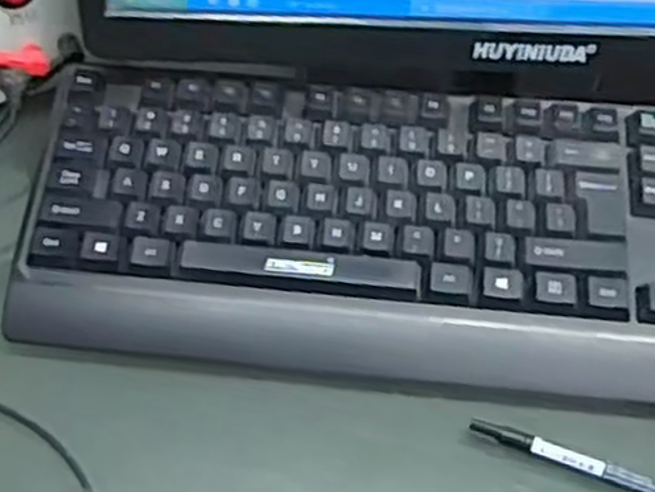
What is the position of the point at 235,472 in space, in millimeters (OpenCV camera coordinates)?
(-41, 102, 401)

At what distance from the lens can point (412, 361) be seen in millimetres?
427

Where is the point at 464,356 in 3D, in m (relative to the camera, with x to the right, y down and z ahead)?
(0.063, 0.052, 0.427)

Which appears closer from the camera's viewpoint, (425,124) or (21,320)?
(21,320)

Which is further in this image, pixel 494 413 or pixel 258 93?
pixel 258 93

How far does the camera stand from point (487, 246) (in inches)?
17.54

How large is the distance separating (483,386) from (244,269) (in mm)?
124

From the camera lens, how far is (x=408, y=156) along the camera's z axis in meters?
0.471

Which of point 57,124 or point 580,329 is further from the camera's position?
point 57,124

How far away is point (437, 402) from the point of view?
42.4 centimetres

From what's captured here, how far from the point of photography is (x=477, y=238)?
0.447 m

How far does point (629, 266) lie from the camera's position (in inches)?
17.62

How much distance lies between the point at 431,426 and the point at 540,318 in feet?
0.235

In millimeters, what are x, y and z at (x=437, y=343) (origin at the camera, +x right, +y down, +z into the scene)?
(51, 46, 428)

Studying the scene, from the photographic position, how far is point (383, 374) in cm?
42.8

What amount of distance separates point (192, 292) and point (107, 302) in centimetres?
4.1

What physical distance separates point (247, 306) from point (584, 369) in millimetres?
157

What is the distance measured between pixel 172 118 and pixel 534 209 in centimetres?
18.7

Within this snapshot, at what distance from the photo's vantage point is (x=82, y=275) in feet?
1.416

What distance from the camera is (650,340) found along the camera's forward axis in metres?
0.430

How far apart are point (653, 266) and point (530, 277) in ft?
0.195
